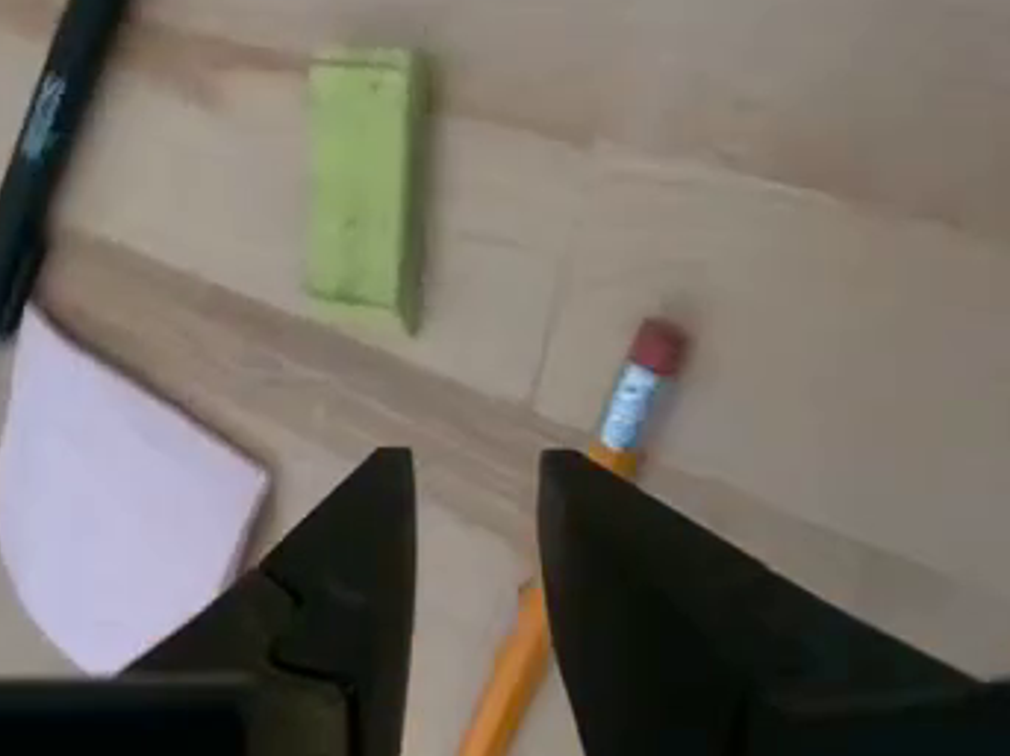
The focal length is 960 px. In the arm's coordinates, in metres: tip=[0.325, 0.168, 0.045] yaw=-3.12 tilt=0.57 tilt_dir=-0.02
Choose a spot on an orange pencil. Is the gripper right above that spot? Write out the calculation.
Orange pencil: at (655, 360)
Where the gripper would land: (623, 350)
Offset right in the image ≈ 0.005 m
Offset up in the image ≈ 0.000 m
Image right, in the arm's axes = (cos(yaw), sin(yaw)) = (cos(-3.12), sin(-3.12)) = (-1.000, -0.022)
Image up, in the arm's axes = (-sin(yaw), cos(yaw)) = (0.022, -1.000)
Move = offset right * image right + offset up * image up = 0.005 * (-1.000, -0.022) + 0.000 * (0.022, -1.000) = (-0.005, 0.000) m
Goal = tip + move = (0.325, 0.168) + (-0.005, 0.000) = (0.320, 0.168) m
Distance to move = sqrt((-0.005)^2 + 0.000^2) = 0.005 m
Lined up (within 0.02 m)? 0.005 < 0.02, so yes
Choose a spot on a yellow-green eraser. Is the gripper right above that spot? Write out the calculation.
Yellow-green eraser: at (366, 80)
Where the gripper would land: (623, 350)
Offset right in the image ≈ -0.047 m
Offset up in the image ≈ 0.038 m
Image right, in the arm's axes = (cos(yaw), sin(yaw)) = (cos(-3.12), sin(-3.12)) = (-1.000, -0.022)
Image up, in the arm's axes = (-sin(yaw), cos(yaw)) = (0.022, -1.000)
Move = offset right * image right + offset up * image up = -0.047 * (-1.000, -0.022) + 0.038 * (0.022, -1.000) = (0.048, -0.037) m
Goal = tip + move = (0.325, 0.168) + (0.048, -0.037) = (0.373, 0.131) m
Distance to move = sqrt(0.048^2 + (-0.037)^2) = 0.061 m
Lined up (within 0.02 m)? 0.061 >= 0.02, so no
